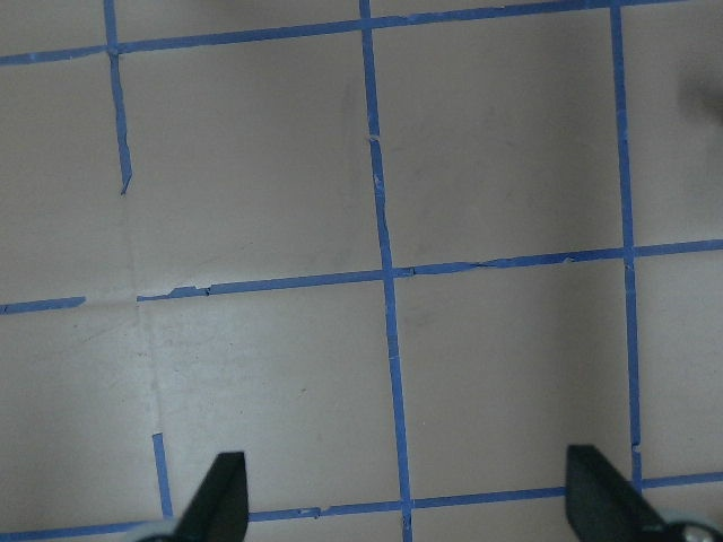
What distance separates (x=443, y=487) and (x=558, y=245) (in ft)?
0.899

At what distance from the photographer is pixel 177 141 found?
51.5cm

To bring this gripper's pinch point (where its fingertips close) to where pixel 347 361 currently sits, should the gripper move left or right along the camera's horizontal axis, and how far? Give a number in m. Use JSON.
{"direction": "left", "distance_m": 0.028}

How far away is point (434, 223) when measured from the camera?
52.1 cm

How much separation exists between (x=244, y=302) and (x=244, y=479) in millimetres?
395

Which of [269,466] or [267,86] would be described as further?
[269,466]

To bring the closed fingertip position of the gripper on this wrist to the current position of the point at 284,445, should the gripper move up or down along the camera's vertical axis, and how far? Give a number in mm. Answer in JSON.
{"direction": "down", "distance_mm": 122}

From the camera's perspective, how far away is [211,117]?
513mm

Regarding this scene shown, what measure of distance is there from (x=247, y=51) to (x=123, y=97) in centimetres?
13.0

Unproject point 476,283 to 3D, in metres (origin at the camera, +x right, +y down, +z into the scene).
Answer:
(0.112, 0.013, 0.526)

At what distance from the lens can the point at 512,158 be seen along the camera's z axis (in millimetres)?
515

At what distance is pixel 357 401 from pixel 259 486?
13.6 centimetres

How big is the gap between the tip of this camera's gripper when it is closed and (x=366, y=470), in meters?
0.411

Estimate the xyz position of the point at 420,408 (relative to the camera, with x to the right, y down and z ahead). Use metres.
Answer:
(0.058, 0.140, 0.537)

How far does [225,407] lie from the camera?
53.8 cm

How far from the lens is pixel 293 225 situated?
522 mm

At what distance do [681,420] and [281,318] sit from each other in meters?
0.422

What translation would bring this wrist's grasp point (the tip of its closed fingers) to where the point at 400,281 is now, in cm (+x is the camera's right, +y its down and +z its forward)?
(2.5, -4.7, 36.6)

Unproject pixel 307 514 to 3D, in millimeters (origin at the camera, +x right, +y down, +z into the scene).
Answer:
(-58, 254, 548)

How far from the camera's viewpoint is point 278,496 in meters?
0.546

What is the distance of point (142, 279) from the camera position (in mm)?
527

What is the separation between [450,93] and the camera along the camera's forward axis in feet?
1.672

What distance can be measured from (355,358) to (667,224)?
1.108 feet
